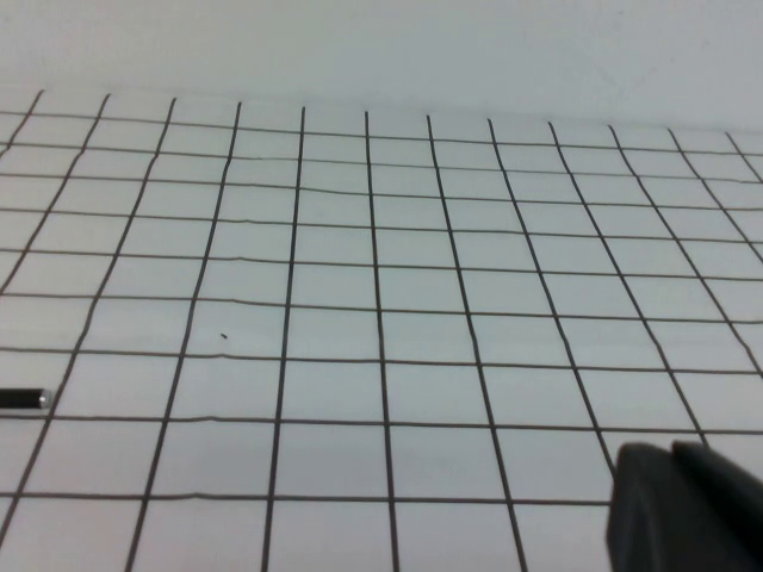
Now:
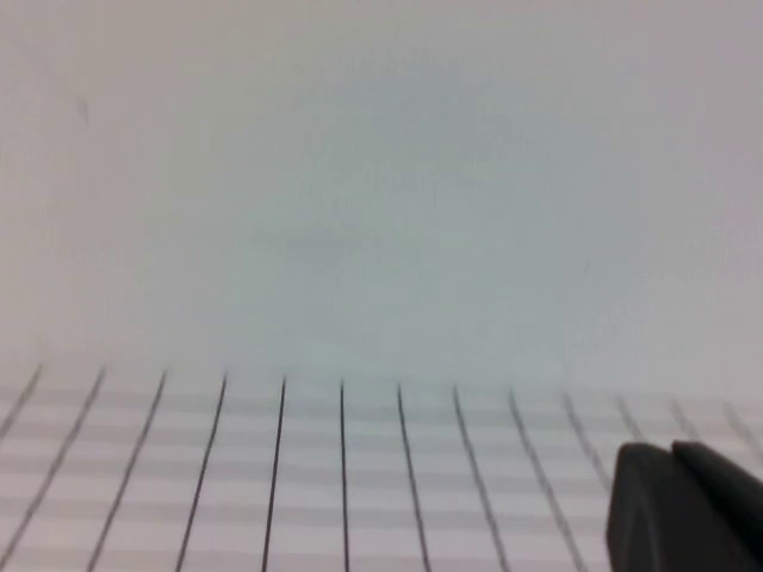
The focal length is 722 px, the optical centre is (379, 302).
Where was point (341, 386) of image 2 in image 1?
[366, 114]
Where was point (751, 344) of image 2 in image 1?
out of view
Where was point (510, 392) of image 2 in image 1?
[552, 122]
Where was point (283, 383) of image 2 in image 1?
[302, 108]
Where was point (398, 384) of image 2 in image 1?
[429, 112]
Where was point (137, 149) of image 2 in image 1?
out of view
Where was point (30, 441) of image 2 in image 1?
[36, 162]
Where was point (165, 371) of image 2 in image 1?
[173, 93]
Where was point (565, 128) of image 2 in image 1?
out of view
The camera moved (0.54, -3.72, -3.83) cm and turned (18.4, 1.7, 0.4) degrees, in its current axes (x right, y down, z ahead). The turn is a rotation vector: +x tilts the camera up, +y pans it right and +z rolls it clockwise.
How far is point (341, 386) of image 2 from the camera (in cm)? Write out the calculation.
Same point in image 1: (366, 114)
Lens distortion: small
With the camera's turn undone = (366, 114) rotated by (-18.4, -1.7, -0.4) degrees = (345, 350)
Parallax in y = 350 - 386 = -36 px
Pixels from centre = 350 - 302 = 48 px
Depth = (focal length · move down - pixels from centre · move ahead) / parallax = (722 · (-3.72) - 48 · (-3.83)) / (-36) = (-2685.84 - (-183.84)) / (-36) = -2502 / (-36) = 69.5 cm
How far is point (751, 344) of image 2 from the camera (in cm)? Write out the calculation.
Same point in image 1: out of view, so can't triangulate
Depth ≈ 71.2 cm
